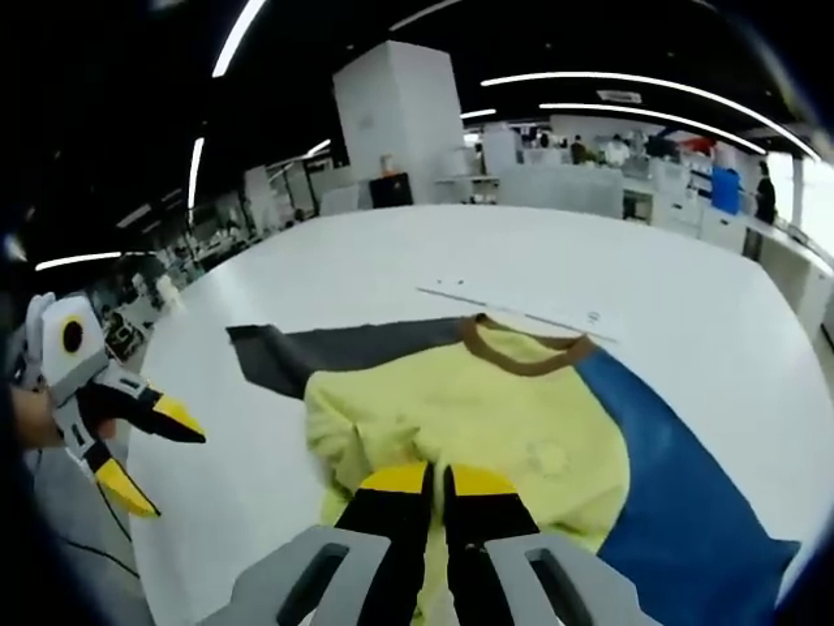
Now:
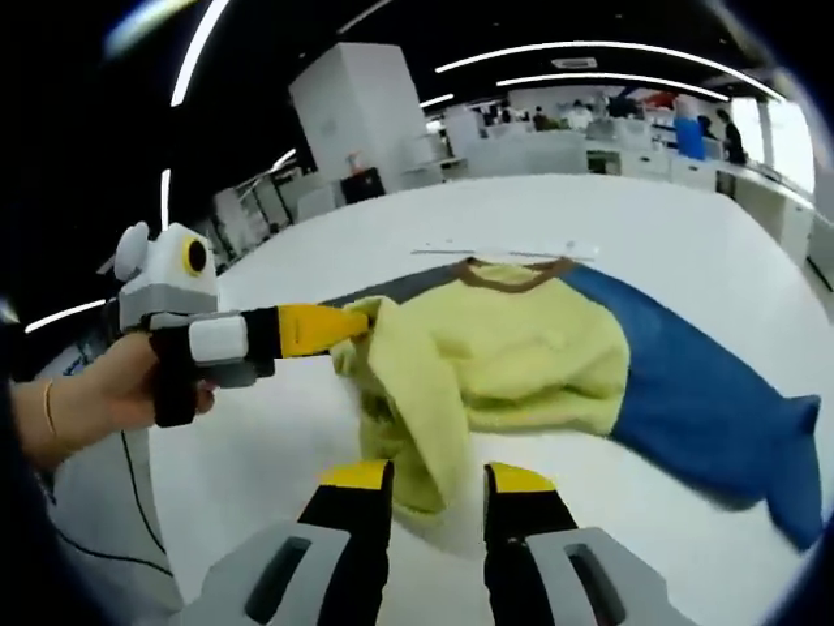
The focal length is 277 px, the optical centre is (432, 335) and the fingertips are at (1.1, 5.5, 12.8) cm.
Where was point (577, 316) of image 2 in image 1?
[584, 428]
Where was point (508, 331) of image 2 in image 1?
[504, 431]
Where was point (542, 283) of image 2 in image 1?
[555, 370]
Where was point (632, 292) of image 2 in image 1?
[650, 398]
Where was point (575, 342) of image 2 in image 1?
[574, 467]
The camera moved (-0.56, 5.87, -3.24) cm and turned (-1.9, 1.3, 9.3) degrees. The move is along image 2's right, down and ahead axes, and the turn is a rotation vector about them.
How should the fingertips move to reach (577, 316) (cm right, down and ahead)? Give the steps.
In image 1: (584, 428)
Lens distortion: too large to triangulate
Depth by eye ≈ 20.7 cm
Right of the camera ≈ 12.0 cm
Down from the camera ≈ -1.6 cm
Offset = (right, down, depth) − fingertips = (12.0, -1.6, 20.7) − (1.1, 5.5, 12.8) = (10.9, -7.1, 7.9) cm
Between the fingers? no
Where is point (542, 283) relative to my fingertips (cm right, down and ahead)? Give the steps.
In image 1: (555, 370)
Lens distortion: too large to triangulate
Depth by eye ≈ 26.5 cm
Right of the camera ≈ 11.3 cm
Down from the camera ≈ -5.4 cm
Offset = (right, down, depth) − fingertips = (11.3, -5.4, 26.5) − (1.1, 5.5, 12.8) = (10.2, -10.9, 13.7) cm
Between the fingers? no
